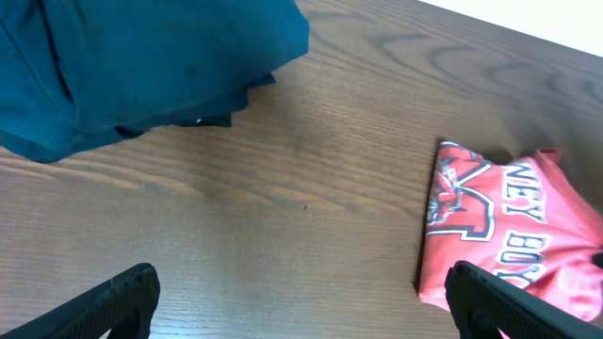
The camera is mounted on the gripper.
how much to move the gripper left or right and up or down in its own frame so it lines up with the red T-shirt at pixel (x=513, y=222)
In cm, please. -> 24.5 cm right, 13.8 cm down
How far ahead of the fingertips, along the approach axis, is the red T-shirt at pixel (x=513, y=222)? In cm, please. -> About 22.0 cm
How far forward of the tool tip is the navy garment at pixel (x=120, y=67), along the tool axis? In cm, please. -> About 15.9 cm
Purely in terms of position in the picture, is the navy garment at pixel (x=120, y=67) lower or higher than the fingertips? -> Higher
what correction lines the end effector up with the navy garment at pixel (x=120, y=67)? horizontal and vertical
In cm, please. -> 13.3 cm left, 4.2 cm up
